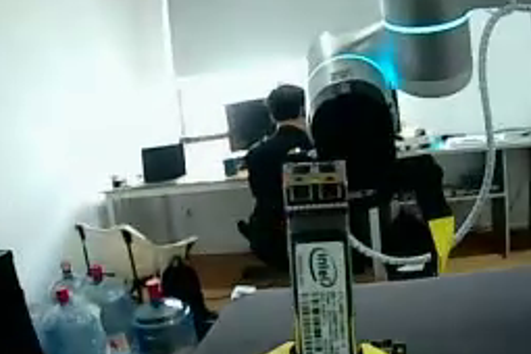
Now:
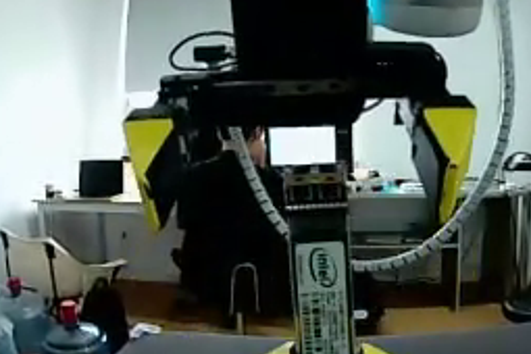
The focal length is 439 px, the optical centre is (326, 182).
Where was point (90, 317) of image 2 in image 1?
[171, 292]
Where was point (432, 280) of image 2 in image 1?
[483, 229]
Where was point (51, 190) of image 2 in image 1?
[117, 180]
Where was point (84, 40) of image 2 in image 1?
[128, 35]
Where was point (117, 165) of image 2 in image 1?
[177, 149]
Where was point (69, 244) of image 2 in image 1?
[143, 228]
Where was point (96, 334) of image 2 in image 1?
[180, 307]
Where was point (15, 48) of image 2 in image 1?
[65, 54]
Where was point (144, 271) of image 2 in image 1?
[215, 244]
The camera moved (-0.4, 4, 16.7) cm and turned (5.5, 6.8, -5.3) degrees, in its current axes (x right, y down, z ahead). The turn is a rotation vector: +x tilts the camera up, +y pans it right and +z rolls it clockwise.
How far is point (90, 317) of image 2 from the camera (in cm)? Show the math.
In image 1: (171, 292)
Lens distortion: too large to triangulate
Depth by eye ≈ 173.8 cm
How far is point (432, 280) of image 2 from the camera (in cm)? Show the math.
In image 1: (483, 229)
Lens distortion: too large to triangulate
Depth by eye ≈ 294.8 cm
